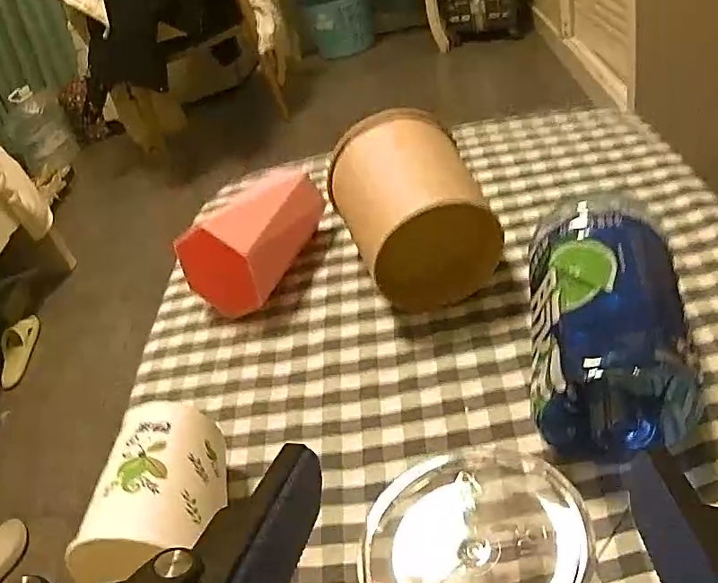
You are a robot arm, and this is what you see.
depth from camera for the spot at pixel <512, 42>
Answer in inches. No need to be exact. It's 81 inches away.
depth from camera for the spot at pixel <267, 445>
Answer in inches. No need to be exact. It's 11 inches away.
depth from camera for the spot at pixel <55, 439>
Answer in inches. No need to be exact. It's 42 inches away.
